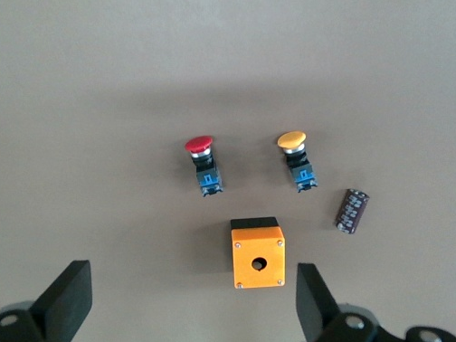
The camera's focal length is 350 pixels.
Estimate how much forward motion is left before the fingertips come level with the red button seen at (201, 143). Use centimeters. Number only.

31.8

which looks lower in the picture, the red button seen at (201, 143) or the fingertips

The fingertips

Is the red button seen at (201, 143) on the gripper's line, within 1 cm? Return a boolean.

False

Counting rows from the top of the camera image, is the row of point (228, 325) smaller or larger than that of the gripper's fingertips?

Larger

